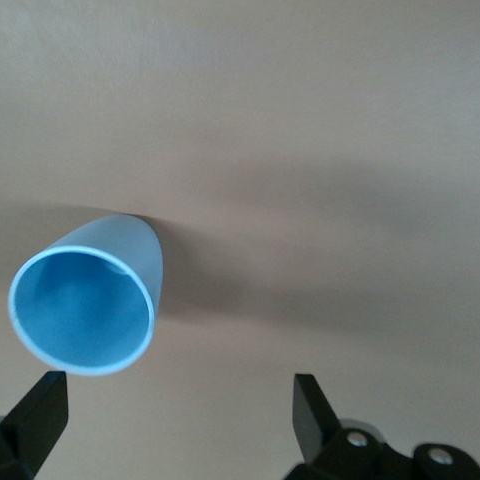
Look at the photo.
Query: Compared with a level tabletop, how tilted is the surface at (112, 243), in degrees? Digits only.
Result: 84
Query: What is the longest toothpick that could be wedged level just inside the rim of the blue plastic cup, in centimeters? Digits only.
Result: 7.2
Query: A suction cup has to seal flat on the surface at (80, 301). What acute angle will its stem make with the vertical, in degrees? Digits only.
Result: 83
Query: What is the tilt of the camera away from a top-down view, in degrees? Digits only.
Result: 19
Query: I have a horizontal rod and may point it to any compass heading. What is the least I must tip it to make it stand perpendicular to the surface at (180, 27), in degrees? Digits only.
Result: 90
